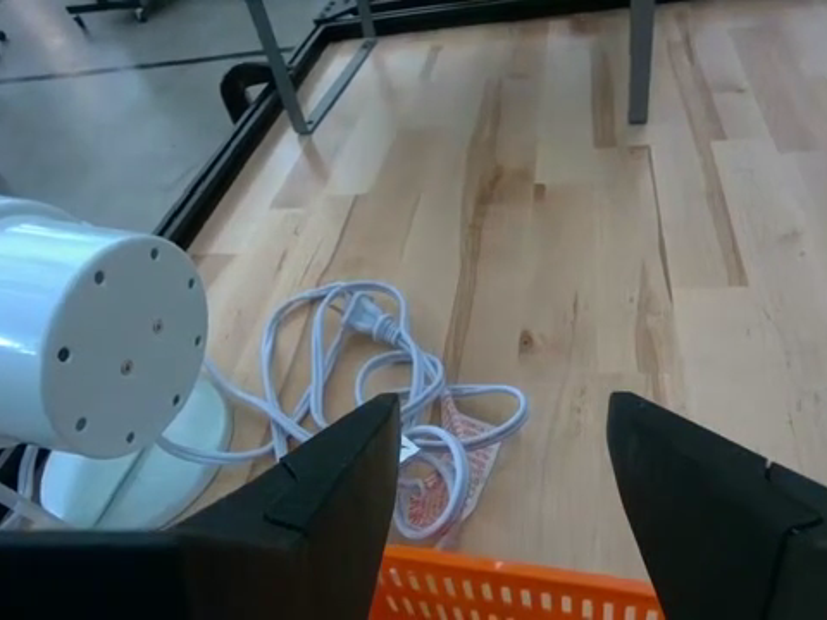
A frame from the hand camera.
(1) How far forward of the tool tip is the white cylinder at pixel (55, 324), along the tool axis?
Solution: 77 millimetres
(2) If you want to line up with the white cylinder at pixel (55, 324), is it a left or a right move?
Solution: Left
